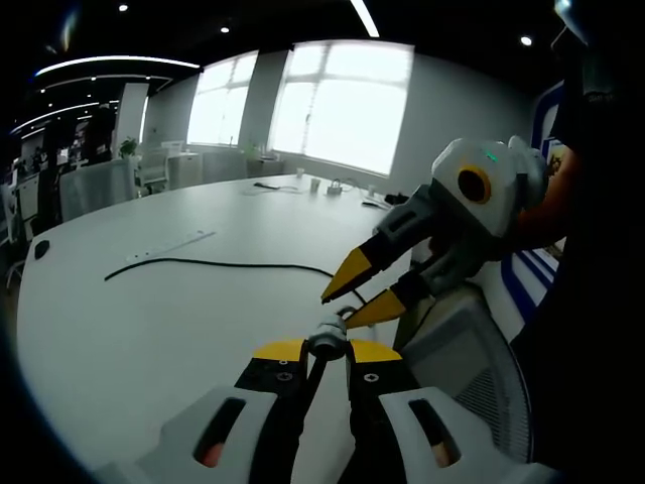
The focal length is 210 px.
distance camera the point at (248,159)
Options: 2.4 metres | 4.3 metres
2.4 metres
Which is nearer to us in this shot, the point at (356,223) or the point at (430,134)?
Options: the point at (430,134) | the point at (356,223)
the point at (356,223)
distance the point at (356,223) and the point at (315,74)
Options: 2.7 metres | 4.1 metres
2.7 metres
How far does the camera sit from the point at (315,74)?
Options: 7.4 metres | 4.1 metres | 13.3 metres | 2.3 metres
2.3 metres
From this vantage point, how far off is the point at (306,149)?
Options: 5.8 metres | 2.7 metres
2.7 metres
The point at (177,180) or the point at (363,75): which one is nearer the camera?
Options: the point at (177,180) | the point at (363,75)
the point at (363,75)
